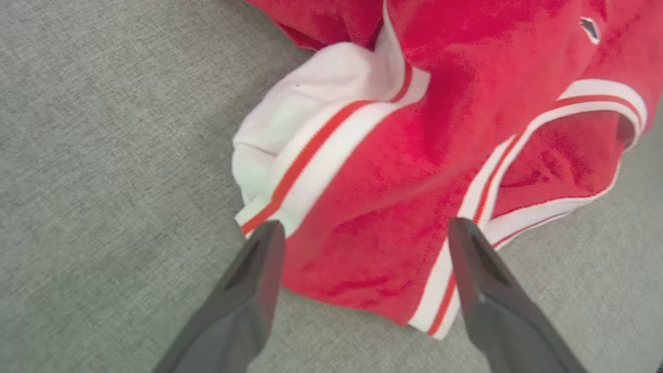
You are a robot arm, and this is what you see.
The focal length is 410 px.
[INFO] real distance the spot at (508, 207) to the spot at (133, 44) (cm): 19
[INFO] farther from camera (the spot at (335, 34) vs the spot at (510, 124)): spot at (335, 34)
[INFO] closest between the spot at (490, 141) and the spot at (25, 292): spot at (490, 141)
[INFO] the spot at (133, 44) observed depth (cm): 18
